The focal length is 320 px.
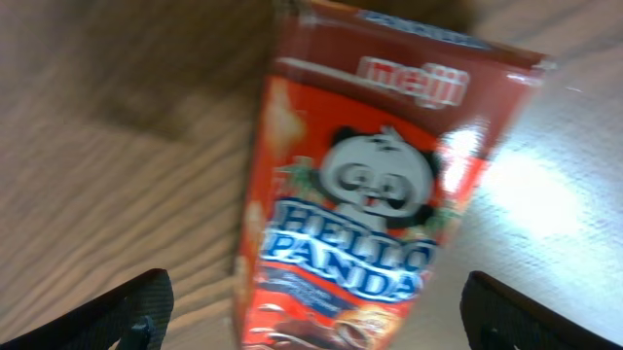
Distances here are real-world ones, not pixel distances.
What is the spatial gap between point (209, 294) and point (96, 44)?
0.135m

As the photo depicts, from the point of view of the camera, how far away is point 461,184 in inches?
3.40

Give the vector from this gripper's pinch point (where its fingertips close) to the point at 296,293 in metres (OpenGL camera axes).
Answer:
(-0.005, -0.009, -0.019)

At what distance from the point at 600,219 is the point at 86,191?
9.41 inches

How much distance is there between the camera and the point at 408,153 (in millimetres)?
83

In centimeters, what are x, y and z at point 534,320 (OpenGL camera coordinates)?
(4.5, -3.0, -6.4)

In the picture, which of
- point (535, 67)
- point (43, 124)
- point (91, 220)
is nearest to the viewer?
point (535, 67)

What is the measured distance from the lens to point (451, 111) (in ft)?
0.255

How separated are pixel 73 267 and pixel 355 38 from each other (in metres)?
0.204

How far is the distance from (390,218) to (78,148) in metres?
0.146

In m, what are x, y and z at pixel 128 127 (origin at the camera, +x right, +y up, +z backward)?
(-0.083, 0.021, -0.139)

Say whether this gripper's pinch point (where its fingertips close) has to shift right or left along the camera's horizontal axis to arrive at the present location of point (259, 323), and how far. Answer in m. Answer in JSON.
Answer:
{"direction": "left", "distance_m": 0.021}

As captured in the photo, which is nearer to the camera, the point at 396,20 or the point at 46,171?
the point at 396,20

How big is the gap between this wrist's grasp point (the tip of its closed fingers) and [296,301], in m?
0.025

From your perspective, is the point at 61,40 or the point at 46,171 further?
the point at 46,171

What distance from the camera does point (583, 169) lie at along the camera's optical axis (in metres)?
0.126

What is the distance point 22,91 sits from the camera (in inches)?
5.40

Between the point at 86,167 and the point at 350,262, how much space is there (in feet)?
0.442

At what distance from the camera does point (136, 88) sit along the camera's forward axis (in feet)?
0.430

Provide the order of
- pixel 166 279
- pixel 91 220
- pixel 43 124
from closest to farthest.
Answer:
pixel 166 279 → pixel 43 124 → pixel 91 220

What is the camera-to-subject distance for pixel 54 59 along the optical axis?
5.09 inches

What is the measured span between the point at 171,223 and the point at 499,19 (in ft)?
0.542

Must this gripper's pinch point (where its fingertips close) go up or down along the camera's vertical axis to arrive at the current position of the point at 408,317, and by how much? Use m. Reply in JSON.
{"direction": "down", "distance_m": 0.044}

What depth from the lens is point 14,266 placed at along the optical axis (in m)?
0.187

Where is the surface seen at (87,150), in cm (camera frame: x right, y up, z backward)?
(-10.6, 1.2, -14.7)

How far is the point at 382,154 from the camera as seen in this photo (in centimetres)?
8.5
